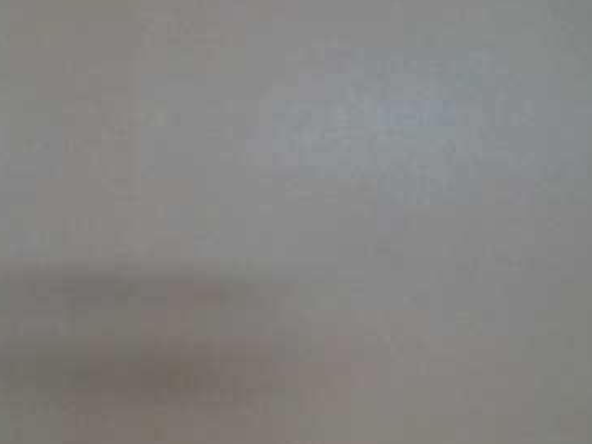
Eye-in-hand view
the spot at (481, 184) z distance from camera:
24.5 inches
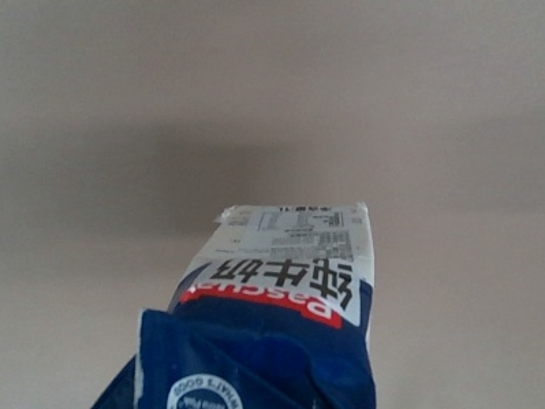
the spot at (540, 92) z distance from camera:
15.6 inches
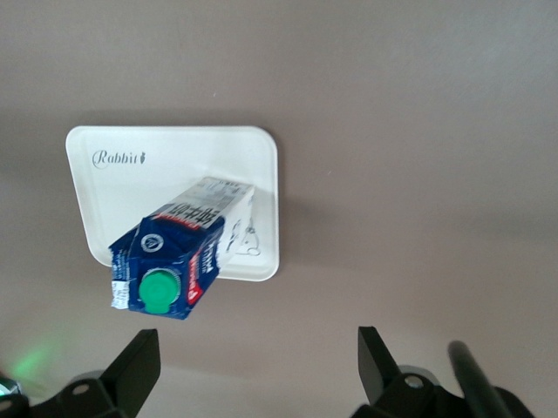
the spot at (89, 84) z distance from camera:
17.6 inches
